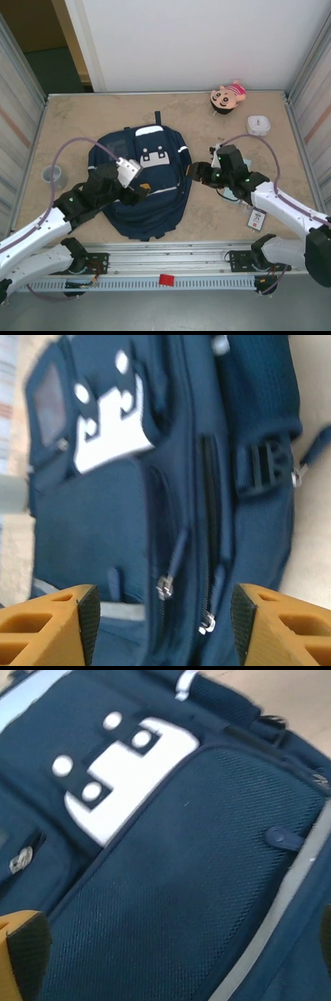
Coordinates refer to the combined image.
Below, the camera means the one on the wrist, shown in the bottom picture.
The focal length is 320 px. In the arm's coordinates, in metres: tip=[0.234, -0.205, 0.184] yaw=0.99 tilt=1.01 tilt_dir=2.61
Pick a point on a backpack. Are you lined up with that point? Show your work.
Backpack: at (190, 855)
Spot straight below the gripper: (201, 963)
Error right in the image ≈ -0.004 m
Error up in the image ≈ 0.063 m
Image right, in the arm's axes = (cos(yaw), sin(yaw)) = (cos(0.99), sin(0.99)) = (0.549, 0.836)
Image up, in the arm's axes = (-sin(yaw), cos(yaw)) = (-0.836, 0.549)
Move = error right × image right + error up × image up = -0.004 × (0.549, 0.836) + 0.063 × (-0.836, 0.549) = (-0.055, 0.031) m
Goal = tip + move = (0.234, -0.205) + (-0.055, 0.031) = (0.179, -0.174) m
Distance to move = √((-0.055)² + 0.031²) = 0.063 m
Lined up (within 0.02 m)? 0.063 ≥ 0.02, so no
